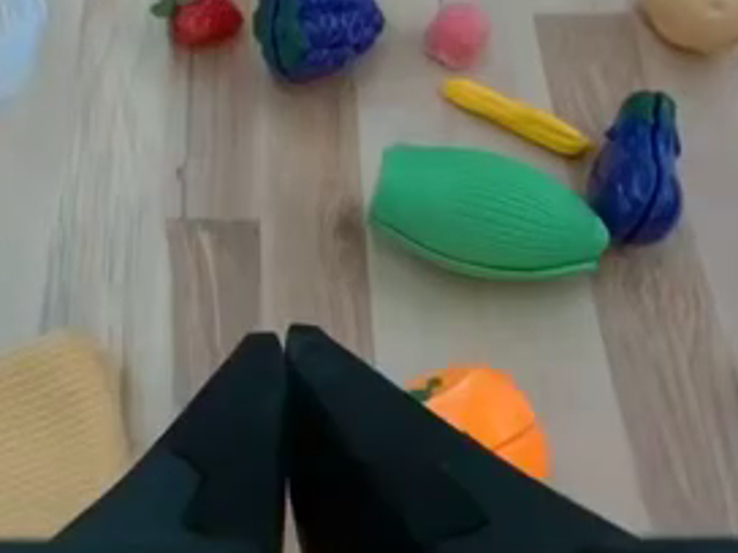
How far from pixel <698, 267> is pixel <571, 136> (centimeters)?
7.2 cm or so.
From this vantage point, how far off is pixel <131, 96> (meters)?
About 0.387 m.
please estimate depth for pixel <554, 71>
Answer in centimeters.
Roughly 42.3 cm.
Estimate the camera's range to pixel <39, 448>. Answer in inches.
I'd say 10.9 in.
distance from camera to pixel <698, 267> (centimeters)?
Somewhere near 38.5 cm.
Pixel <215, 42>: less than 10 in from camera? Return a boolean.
False
